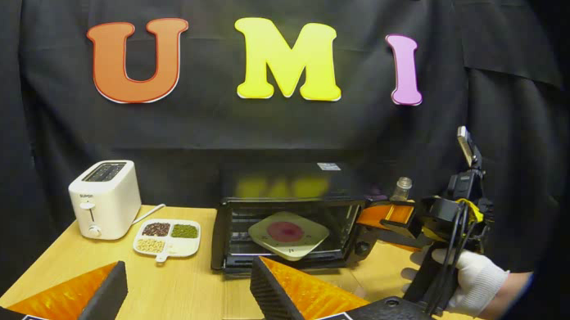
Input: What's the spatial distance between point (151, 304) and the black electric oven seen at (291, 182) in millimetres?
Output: 372
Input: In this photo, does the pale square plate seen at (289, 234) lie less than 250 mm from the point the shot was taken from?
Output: no
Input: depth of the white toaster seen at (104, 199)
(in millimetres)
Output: 452
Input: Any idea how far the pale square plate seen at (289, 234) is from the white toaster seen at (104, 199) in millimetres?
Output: 417
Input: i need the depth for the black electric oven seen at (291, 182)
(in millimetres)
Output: 518
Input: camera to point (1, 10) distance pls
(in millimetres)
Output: 275
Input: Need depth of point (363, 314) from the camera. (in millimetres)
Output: 82
